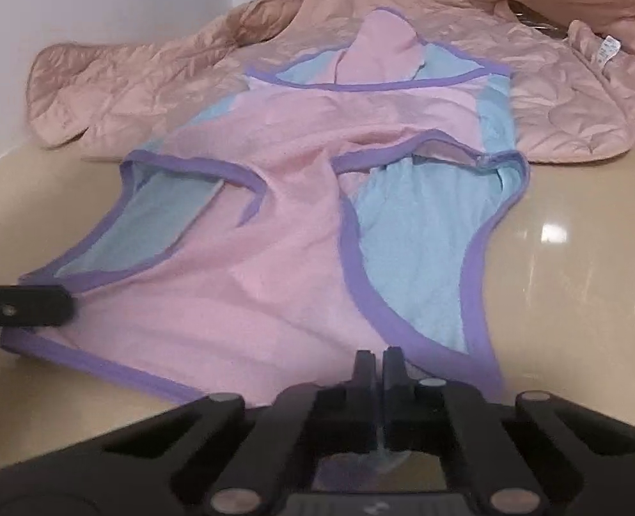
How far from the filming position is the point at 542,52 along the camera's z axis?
44.2cm

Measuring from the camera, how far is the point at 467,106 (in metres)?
0.343

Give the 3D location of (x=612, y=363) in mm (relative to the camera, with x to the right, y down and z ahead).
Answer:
(111, 41, 153)

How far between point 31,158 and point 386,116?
40.9cm

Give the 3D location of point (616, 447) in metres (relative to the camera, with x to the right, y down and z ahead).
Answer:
(0.050, 0.033, 0.065)

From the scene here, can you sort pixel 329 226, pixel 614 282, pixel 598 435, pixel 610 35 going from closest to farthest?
pixel 598 435, pixel 614 282, pixel 329 226, pixel 610 35

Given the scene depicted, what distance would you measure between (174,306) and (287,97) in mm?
259

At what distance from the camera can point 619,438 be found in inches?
2.57

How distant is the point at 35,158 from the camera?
47.2 cm

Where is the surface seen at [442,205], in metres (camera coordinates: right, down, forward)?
(0.066, -0.028, 0.246)

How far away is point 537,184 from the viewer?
0.255 m

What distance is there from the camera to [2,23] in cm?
47.1

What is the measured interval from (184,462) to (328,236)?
17.6 cm

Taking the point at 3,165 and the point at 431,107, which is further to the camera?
the point at 3,165

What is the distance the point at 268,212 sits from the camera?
0.259m

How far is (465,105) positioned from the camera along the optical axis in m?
0.346

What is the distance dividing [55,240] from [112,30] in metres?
0.520

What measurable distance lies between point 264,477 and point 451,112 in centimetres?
32.4

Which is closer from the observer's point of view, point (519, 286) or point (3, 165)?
point (519, 286)

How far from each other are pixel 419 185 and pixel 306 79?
9.49 inches

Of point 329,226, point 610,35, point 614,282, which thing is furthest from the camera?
point 610,35

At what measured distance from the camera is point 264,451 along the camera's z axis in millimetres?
70

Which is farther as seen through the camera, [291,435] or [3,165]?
[3,165]
